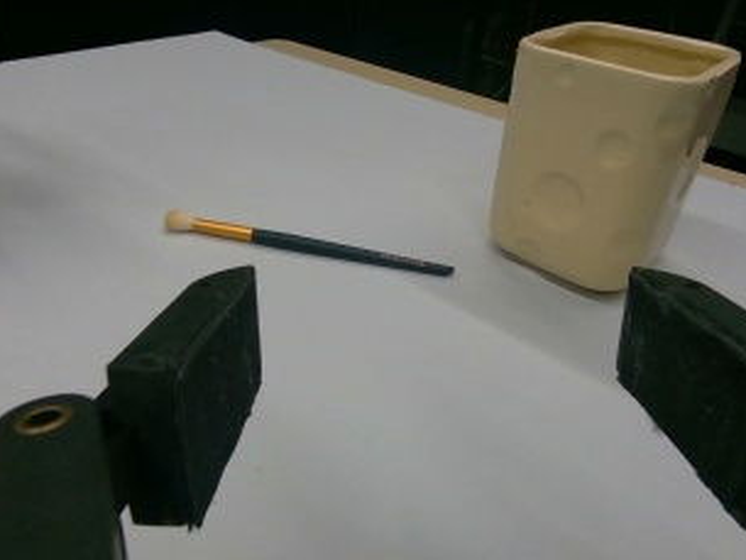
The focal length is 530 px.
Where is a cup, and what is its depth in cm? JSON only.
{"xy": [622, 89], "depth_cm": 20.7}
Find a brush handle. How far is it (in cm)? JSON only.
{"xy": [272, 238], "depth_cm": 28.3}
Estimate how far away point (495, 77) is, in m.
2.04
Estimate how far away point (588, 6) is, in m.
1.78
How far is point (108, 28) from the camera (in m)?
1.25
